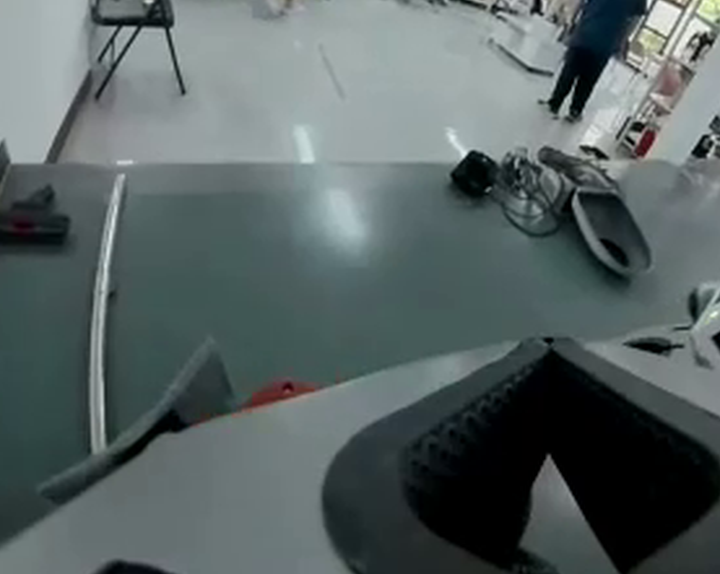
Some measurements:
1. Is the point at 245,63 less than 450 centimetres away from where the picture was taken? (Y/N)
Y.
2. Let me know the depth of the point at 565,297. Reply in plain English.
The range from the camera to the point at 565,297 is 122 centimetres.
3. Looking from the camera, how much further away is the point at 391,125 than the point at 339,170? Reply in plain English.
The additional distance from the camera to the point at 391,125, beyond the point at 339,170, is 88 centimetres.
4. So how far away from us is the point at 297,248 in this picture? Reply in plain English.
The distance from the camera to the point at 297,248 comes out to 119 centimetres.
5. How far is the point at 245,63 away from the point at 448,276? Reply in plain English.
The segment joining the point at 245,63 and the point at 448,276 has a length of 213 centimetres.
